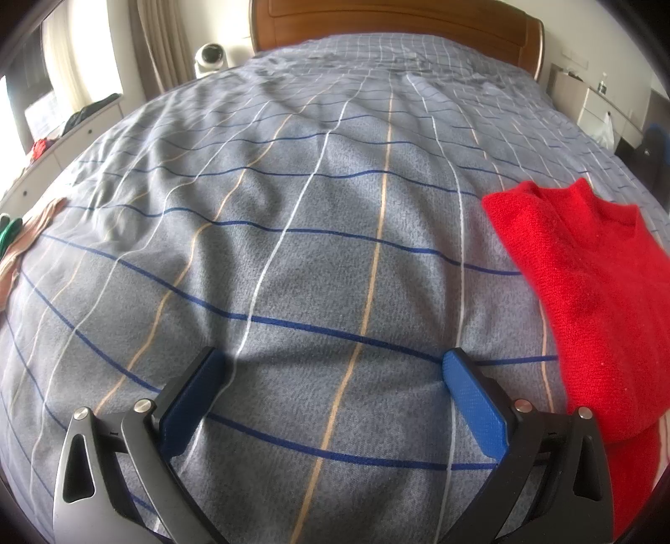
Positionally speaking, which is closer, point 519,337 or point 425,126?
point 519,337

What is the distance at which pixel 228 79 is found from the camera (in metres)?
0.48

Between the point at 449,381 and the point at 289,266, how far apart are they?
8.2 centimetres

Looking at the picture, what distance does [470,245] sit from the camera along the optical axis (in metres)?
0.12

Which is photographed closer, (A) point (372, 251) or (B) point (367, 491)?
(B) point (367, 491)

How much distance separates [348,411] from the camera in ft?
0.25

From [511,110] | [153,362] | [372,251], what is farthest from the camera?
[511,110]

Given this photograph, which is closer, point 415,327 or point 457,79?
point 415,327

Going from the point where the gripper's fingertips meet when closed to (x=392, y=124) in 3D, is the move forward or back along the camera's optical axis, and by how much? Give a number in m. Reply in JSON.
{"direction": "forward", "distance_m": 0.068}

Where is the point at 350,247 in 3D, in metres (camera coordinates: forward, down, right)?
(0.119, -0.013, 0.009)

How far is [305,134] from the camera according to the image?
193mm

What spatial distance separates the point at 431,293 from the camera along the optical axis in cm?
10.3

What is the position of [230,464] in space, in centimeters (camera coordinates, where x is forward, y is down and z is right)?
(6.7, 6.5, -3.5)

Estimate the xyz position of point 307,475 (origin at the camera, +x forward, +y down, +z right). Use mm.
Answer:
(66, 64, -8)

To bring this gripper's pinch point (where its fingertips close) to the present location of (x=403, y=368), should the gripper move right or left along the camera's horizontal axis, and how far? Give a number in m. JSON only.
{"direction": "right", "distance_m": 0.025}

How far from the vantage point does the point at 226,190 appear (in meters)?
0.15

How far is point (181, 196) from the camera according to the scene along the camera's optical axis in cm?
15.2

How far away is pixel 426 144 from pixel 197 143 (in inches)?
8.51

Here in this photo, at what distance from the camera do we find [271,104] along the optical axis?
25.2 centimetres

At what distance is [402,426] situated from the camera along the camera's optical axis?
0.07 meters

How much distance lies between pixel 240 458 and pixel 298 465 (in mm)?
20

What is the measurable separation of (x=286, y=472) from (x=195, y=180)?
0.19m

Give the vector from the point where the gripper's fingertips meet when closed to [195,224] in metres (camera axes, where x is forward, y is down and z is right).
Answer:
(0.003, -0.065, -0.079)

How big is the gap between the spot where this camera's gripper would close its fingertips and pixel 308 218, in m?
0.07

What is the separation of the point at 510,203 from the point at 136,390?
0.681 ft

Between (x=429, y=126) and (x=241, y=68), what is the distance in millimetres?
831

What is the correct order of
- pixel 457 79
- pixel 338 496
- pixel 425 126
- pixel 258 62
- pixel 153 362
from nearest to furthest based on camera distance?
1. pixel 338 496
2. pixel 153 362
3. pixel 425 126
4. pixel 457 79
5. pixel 258 62
